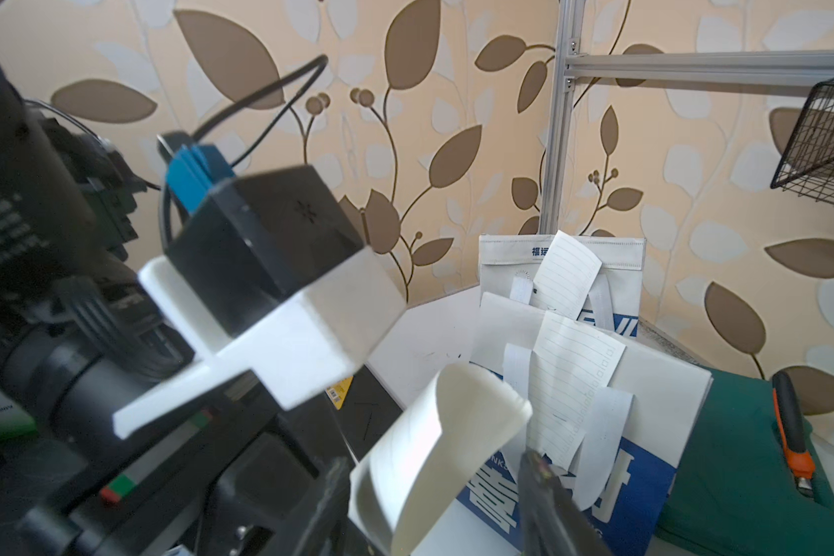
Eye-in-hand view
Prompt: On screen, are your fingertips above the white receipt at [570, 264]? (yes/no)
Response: no

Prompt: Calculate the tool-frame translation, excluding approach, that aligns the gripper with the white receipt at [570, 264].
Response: right by 167 millimeters, down by 69 millimeters

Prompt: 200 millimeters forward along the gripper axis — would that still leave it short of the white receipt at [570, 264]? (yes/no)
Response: yes

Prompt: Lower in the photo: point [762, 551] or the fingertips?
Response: point [762, 551]

